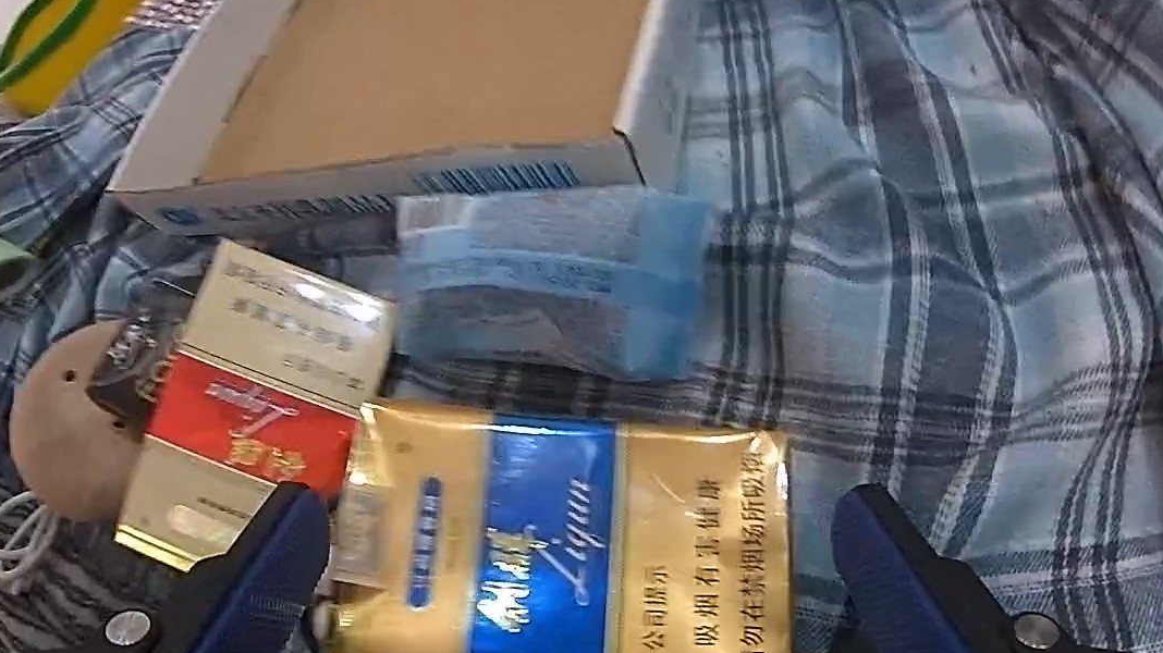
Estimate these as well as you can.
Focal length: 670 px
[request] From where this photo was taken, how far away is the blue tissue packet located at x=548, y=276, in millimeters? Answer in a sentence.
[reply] From the lens, the blue tissue packet located at x=548, y=276 is about 141 mm away.
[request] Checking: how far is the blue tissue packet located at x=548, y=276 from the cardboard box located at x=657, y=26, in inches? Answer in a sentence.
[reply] A straight line from the blue tissue packet located at x=548, y=276 to the cardboard box located at x=657, y=26 would be 3 in long.
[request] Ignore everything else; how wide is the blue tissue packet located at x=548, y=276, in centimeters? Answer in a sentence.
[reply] To grasp the blue tissue packet located at x=548, y=276, the gripper must open about 4 cm.
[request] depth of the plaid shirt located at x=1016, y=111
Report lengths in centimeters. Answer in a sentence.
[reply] Relative to the camera, the plaid shirt located at x=1016, y=111 sits at a depth of 15 cm.
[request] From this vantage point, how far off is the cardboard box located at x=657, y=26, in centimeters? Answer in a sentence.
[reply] Relative to the camera, the cardboard box located at x=657, y=26 sits at a depth of 16 cm.
